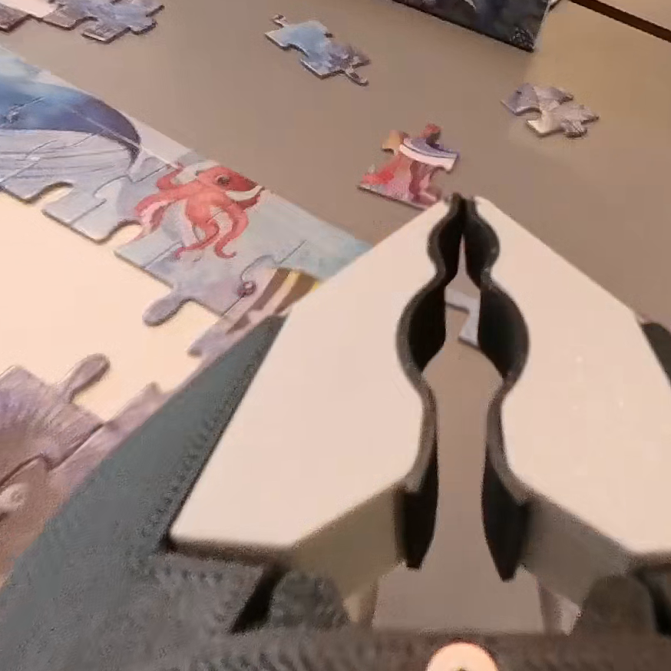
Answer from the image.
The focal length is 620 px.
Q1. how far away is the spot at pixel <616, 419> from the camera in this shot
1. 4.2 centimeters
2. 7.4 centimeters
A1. 2.

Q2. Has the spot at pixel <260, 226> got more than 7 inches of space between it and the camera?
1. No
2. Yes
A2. 2.

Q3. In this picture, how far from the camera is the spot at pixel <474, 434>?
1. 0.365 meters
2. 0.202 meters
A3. 2.

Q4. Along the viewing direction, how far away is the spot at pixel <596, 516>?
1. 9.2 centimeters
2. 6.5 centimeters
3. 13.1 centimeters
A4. 2.

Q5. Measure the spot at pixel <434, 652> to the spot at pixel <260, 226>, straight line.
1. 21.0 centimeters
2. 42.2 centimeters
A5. 1.

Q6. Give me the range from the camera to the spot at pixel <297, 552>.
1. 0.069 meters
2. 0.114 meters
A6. 1.

